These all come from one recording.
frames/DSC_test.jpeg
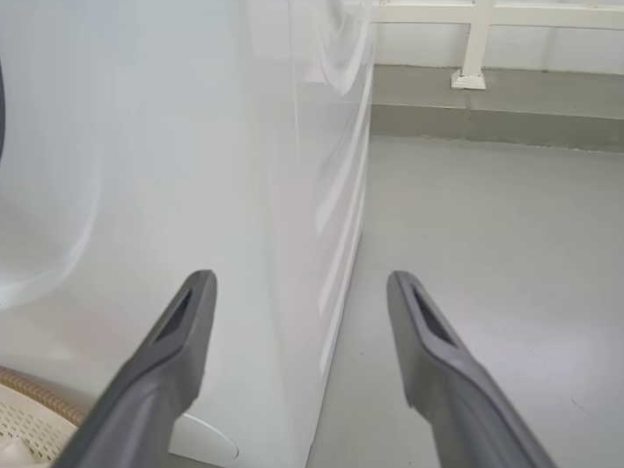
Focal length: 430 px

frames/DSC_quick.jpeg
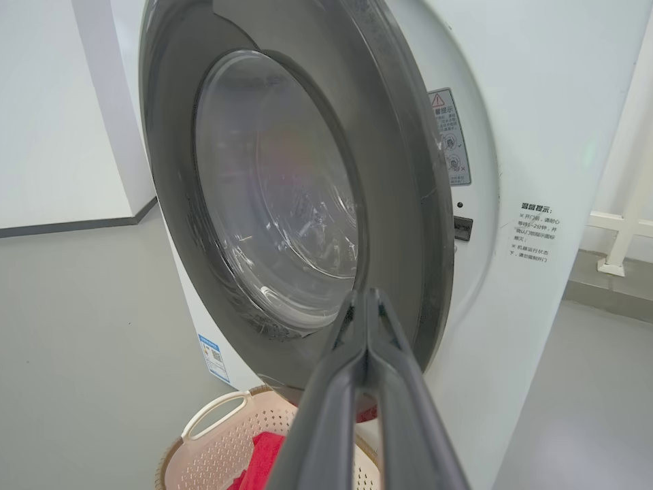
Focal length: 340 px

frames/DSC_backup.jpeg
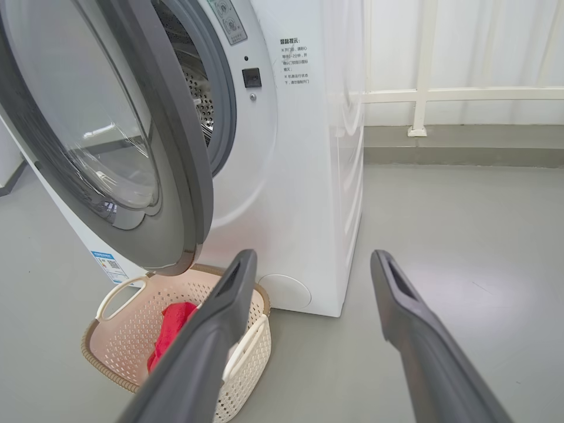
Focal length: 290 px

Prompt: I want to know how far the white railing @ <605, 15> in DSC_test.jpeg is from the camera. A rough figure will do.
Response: 80 cm, roughly.

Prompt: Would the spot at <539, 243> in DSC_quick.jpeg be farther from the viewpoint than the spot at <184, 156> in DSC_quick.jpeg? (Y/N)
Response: N

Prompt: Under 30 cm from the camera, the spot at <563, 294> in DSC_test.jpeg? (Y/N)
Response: N

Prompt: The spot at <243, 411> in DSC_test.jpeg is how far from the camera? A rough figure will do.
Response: Roughly 30 cm.

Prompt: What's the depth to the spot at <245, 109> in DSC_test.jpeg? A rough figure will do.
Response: Around 15 cm.

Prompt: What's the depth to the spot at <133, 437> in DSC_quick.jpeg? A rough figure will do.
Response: It's roughly 64 cm from the lens.

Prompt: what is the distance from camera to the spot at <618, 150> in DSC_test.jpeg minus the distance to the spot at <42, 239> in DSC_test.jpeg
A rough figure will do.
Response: I'd say 62 cm.

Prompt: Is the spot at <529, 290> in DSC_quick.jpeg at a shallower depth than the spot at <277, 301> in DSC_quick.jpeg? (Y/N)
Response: Y

